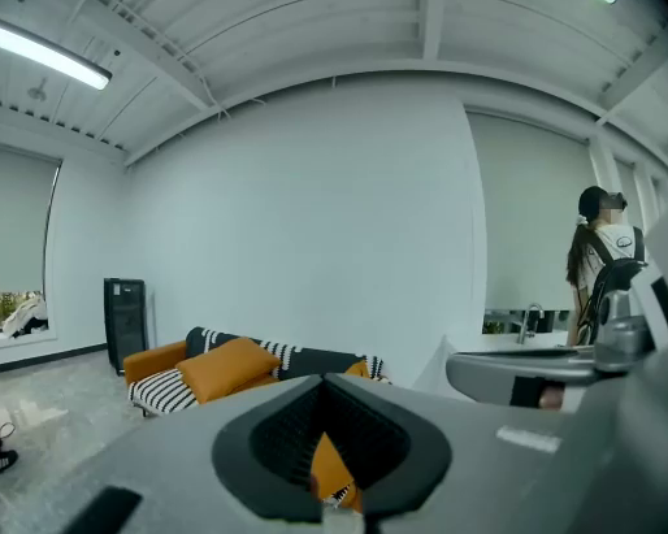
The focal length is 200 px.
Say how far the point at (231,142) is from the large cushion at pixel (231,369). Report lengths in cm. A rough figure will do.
176

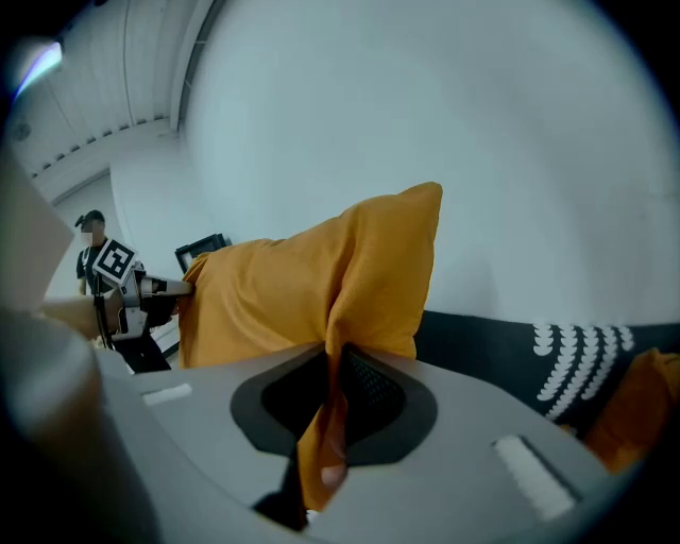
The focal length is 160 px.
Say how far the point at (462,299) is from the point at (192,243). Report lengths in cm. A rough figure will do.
143

